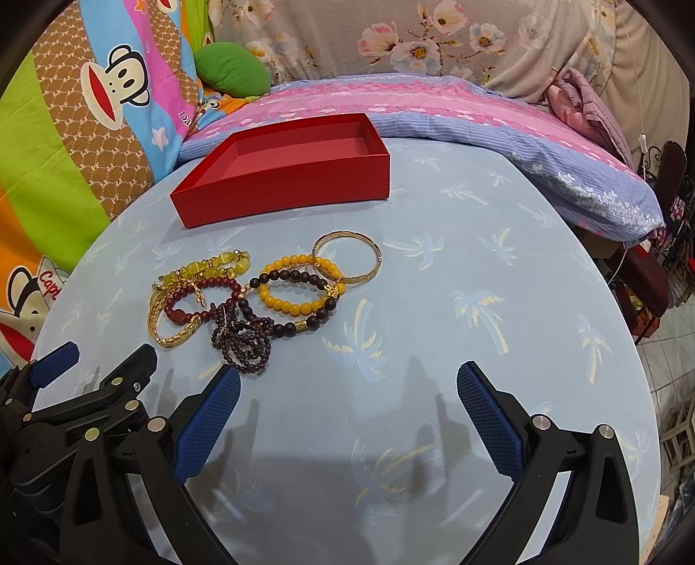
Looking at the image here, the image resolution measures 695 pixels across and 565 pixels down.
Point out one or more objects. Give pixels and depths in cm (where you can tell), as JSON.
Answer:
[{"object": "dark red bead bracelet", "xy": [176, 311]}, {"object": "yellow-green bead bracelet", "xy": [217, 267]}, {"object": "empty red box", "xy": [282, 191], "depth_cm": 25.3}, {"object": "orange bead bracelet", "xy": [287, 304]}, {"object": "green cushion", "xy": [235, 70]}, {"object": "light blue palm-print cloth", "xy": [478, 270], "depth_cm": 19.6}]

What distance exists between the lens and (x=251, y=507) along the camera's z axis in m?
0.100

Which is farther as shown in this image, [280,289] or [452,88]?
[452,88]

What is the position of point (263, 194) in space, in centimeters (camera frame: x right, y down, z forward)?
(-8.8, -10.0, 25.3)

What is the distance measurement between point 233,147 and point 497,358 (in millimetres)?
490

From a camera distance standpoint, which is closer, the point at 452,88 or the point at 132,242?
the point at 132,242

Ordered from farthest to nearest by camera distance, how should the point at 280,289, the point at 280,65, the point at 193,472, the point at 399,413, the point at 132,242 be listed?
the point at 280,65 > the point at 132,242 > the point at 280,289 > the point at 399,413 > the point at 193,472

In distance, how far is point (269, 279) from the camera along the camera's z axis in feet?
0.681

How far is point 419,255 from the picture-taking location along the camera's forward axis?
0.212m

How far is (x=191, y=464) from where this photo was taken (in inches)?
2.36

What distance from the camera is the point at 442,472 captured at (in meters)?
0.108

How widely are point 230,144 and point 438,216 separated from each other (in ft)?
1.232

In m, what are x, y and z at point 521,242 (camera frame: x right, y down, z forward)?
(0.163, -0.047, 0.215)

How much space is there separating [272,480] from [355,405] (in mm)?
63

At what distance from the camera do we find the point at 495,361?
0.476 feet

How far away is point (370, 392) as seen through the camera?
14.3cm

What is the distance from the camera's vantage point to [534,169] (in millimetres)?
380

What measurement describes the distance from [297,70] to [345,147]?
956 mm
